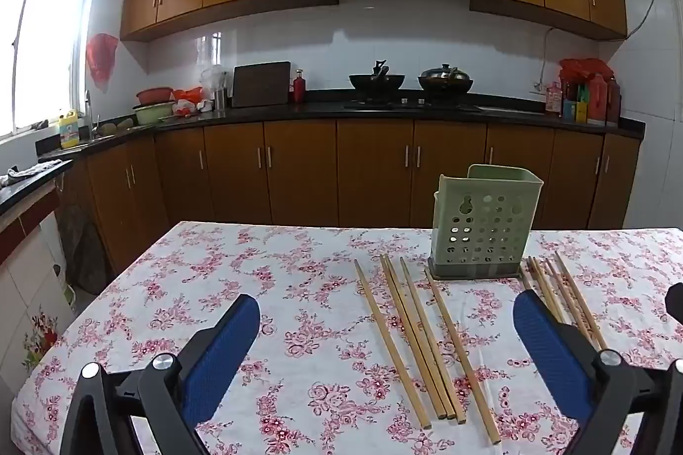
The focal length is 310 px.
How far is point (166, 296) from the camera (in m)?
0.312
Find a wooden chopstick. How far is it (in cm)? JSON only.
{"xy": [369, 298], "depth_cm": 35.7}
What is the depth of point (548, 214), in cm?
166.1
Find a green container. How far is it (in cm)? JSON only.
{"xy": [482, 219], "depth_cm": 37.0}
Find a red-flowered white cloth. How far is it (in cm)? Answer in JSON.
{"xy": [314, 432], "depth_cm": 18.9}
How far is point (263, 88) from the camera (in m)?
1.826
